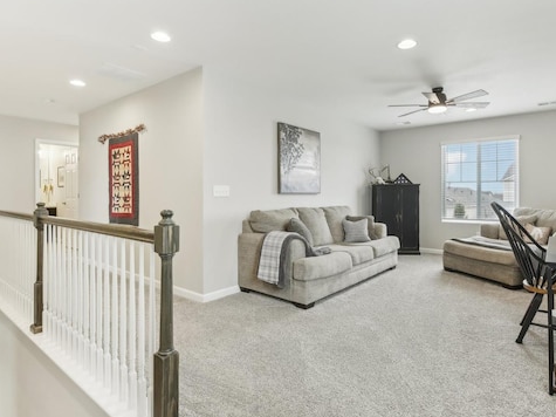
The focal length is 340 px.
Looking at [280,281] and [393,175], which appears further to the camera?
[393,175]

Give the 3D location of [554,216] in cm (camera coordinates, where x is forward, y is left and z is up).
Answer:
(464, -397, -11)

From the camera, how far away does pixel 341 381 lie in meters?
2.03

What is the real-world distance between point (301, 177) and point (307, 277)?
193 centimetres

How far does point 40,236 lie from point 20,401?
1.52 metres

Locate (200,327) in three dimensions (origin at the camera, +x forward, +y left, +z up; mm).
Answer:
(2924, 638, -991)

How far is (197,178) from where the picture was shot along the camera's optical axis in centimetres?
363

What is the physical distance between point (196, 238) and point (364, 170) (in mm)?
3942

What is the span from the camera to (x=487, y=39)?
2.76 m

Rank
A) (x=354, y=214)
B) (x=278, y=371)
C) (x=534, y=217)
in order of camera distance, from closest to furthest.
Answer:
(x=278, y=371)
(x=534, y=217)
(x=354, y=214)

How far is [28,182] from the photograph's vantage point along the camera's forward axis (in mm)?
6037

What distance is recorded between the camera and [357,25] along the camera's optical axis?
2581 millimetres

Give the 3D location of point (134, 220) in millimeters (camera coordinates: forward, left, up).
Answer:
(4511, 1844, -153)

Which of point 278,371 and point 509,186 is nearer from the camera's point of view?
point 278,371

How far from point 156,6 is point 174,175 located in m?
1.85

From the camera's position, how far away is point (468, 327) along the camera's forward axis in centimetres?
277

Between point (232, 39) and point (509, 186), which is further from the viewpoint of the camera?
point (509, 186)

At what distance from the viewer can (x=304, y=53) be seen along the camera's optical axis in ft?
10.4

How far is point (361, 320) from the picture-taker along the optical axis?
9.80 ft

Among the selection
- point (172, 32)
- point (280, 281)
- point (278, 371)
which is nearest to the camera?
point (278, 371)

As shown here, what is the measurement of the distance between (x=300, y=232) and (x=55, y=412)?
2527 mm

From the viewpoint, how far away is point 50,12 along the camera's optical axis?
8.30 feet

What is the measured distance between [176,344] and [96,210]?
344cm
